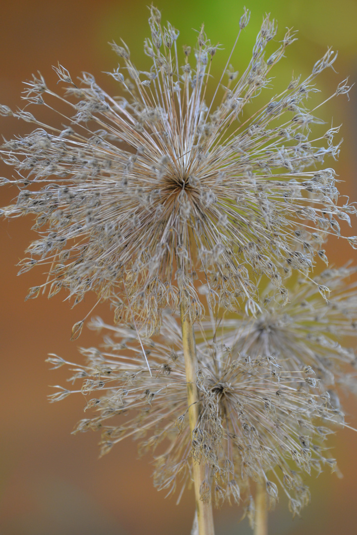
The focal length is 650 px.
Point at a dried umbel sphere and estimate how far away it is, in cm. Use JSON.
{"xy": [226, 426], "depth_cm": 30.8}
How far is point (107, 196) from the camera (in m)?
0.28
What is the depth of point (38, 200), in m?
0.28
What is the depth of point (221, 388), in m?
0.30
